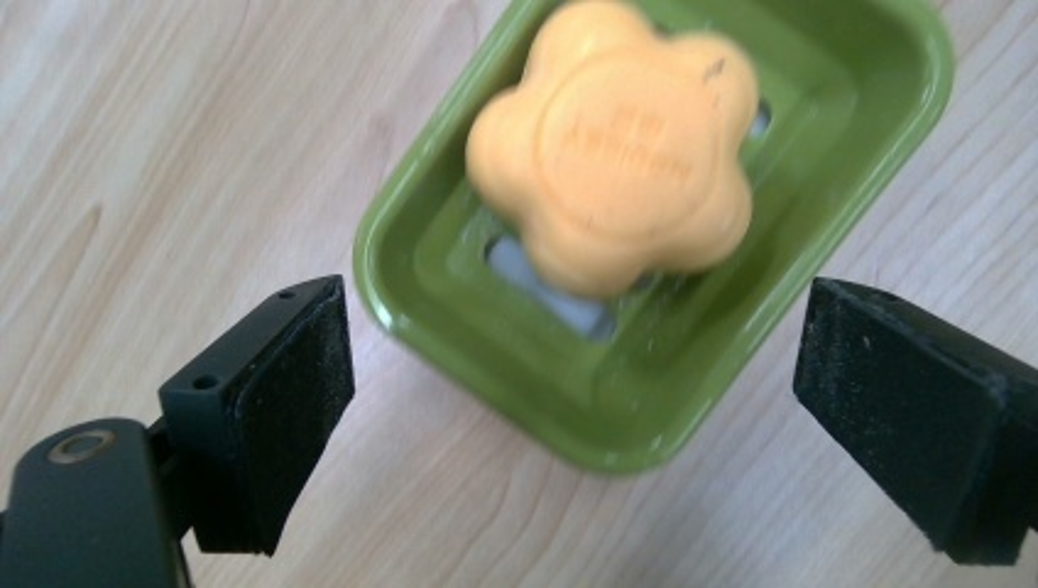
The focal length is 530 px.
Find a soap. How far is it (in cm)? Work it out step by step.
Pixel: (613, 148)
Endpoints: (483, 108), (749, 199)
Span in the image = sqrt((749 - 483)^2 + (199 - 108)^2) = 281 px
Physical span ≈ 5.9 cm
Depth = focal length * physical span / span in the image = 530 * 5.9 / 281 = 11.1 cm
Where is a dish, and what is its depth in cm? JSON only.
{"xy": [684, 378], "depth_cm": 12.7}
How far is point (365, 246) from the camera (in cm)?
12.0
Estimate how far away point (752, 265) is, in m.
0.13
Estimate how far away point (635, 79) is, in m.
0.10
